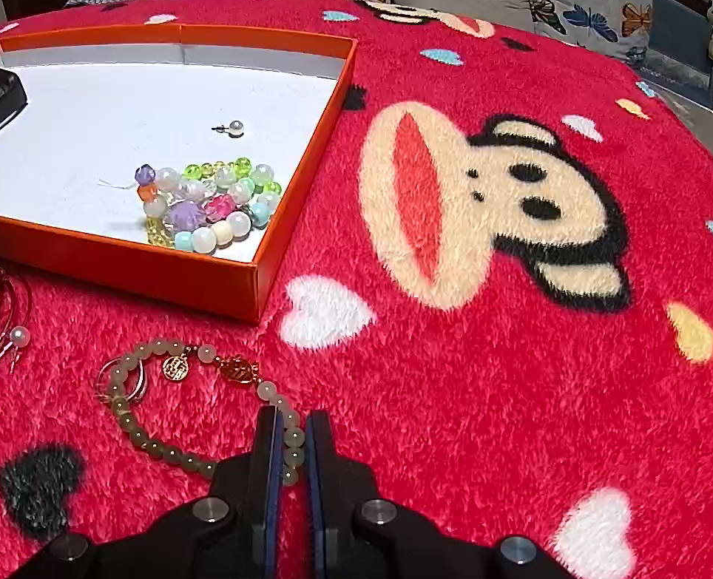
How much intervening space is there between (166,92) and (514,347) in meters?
0.231

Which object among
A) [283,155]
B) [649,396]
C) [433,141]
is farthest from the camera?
[433,141]

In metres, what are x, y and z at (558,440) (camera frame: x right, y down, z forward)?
(0.064, 0.046, 0.127)

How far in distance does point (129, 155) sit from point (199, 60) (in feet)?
0.349

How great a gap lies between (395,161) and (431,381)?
11.6 cm

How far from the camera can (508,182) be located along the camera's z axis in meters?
0.209

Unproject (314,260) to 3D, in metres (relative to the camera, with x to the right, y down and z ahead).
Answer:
(-0.015, -0.011, 0.168)

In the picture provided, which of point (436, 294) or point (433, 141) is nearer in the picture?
point (436, 294)

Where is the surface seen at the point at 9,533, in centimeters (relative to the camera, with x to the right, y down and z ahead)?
(-9.5, 7.0, 8.6)

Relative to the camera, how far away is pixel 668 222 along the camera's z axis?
20.6 cm

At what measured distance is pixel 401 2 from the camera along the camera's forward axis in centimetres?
139.8

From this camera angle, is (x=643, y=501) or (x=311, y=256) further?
(x=311, y=256)

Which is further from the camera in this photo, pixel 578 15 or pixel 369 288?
pixel 578 15

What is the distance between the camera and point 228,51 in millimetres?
253

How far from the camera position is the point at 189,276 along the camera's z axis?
0.433 feet

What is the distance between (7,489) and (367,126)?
0.742 feet

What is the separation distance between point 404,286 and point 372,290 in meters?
0.012

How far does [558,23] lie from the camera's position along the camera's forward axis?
1.363 m

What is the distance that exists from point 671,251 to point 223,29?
285 mm

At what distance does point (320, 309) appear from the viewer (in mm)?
154

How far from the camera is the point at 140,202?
17.5 centimetres

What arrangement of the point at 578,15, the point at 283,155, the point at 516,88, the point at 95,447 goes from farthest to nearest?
the point at 578,15, the point at 516,88, the point at 283,155, the point at 95,447

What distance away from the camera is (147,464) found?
112 mm
